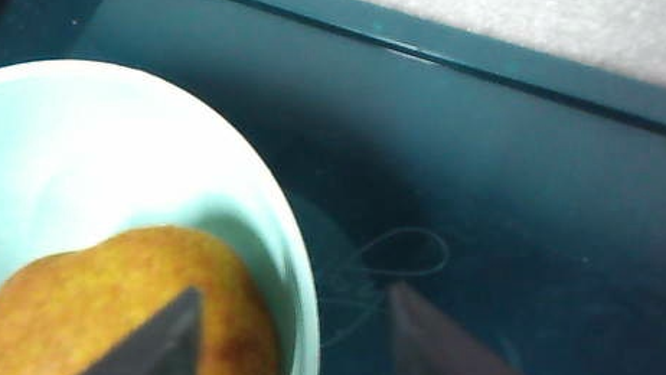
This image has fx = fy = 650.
gripper advance to level with the plate at column 511, row 212: 5 cm.
sideways move to the plate at column 511, row 212: Right by 6 cm.
fingertip line-up move for the orange-brown fruit at column 94, row 326: Left by 4 cm, down by 1 cm.
